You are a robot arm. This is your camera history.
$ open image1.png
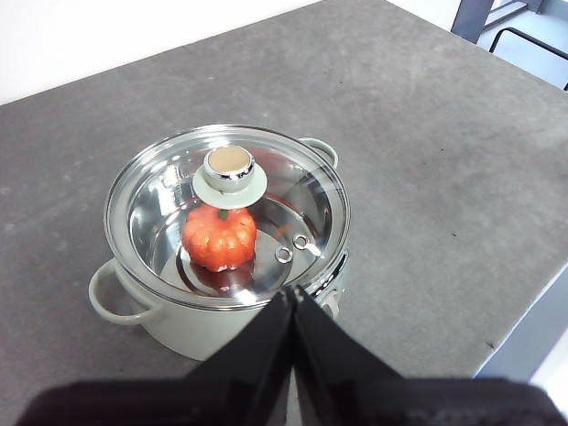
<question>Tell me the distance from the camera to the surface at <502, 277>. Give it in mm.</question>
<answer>546</answer>
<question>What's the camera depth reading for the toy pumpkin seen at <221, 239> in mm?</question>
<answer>434</answer>
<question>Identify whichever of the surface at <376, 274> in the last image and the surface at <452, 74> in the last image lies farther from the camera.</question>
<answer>surface at <452, 74> in the last image</answer>
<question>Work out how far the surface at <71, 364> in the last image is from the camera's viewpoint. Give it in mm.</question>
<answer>446</answer>
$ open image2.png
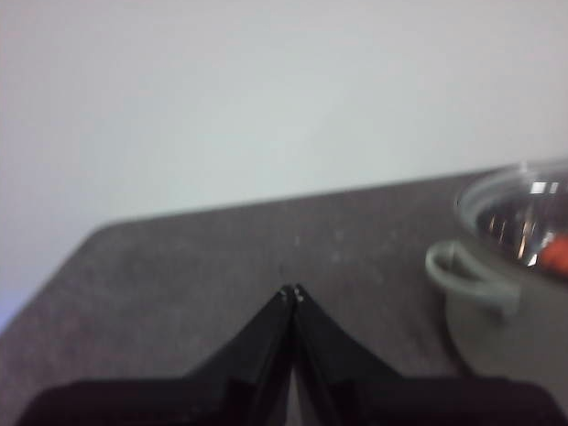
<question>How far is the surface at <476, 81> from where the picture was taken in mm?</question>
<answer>775</answer>
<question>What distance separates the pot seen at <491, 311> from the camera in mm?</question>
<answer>278</answer>
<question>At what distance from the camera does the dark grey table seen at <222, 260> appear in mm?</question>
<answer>608</answer>
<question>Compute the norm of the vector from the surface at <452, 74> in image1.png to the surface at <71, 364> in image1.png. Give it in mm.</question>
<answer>845</answer>
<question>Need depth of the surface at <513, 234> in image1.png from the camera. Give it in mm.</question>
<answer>594</answer>
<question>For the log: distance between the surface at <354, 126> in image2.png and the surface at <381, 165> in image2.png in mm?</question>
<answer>99</answer>
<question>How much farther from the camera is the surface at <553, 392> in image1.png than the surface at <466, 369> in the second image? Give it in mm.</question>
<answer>174</answer>
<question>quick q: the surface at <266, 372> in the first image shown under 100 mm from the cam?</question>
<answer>yep</answer>
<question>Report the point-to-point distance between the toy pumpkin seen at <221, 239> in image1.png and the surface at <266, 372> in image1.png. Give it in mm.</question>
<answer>357</answer>
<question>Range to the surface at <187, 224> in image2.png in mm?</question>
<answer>751</answer>
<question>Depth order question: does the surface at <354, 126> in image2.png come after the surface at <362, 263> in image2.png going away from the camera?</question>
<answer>yep</answer>
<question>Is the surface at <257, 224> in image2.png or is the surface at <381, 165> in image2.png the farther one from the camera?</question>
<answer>surface at <381, 165> in image2.png</answer>
